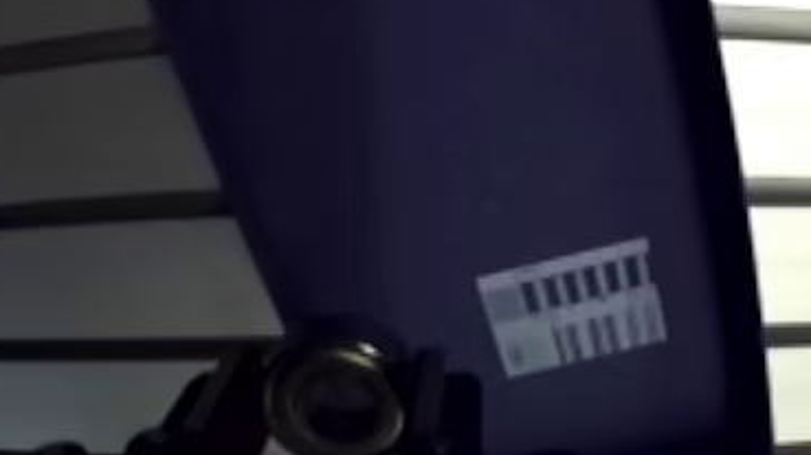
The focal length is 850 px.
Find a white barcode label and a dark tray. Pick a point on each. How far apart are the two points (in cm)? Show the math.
White barcode label: pixel (570, 304), depth ≈ 24.6 cm
Dark tray: pixel (438, 18), depth ≈ 20.6 cm
Difference across the image ≈ 8.2 cm
Depth difference = 24.6 − 20.6 = 4.0 cm
Straight-line distance = √(difference across the image² + depth difference²) = √(8.2² + 4.0²) = 9.1 cm
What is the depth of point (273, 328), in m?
0.256
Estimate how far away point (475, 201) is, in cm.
23.1
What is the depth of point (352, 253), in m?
0.236
